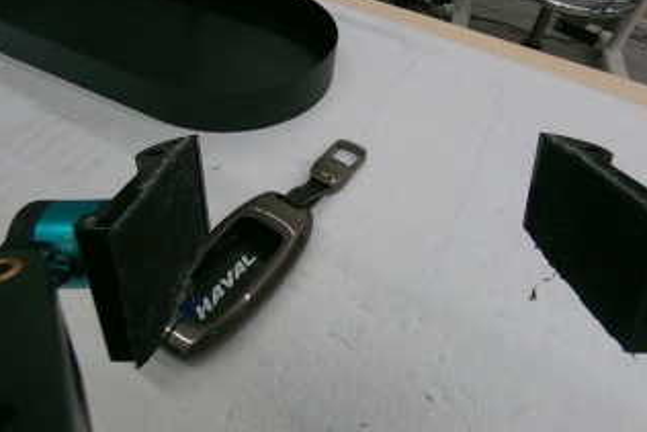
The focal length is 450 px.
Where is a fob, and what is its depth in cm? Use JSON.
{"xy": [254, 244], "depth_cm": 21.0}
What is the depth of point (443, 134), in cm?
29.4
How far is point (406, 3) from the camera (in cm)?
179.5
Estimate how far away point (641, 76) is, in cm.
167.8
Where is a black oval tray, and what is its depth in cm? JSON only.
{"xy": [197, 44], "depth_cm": 33.9}
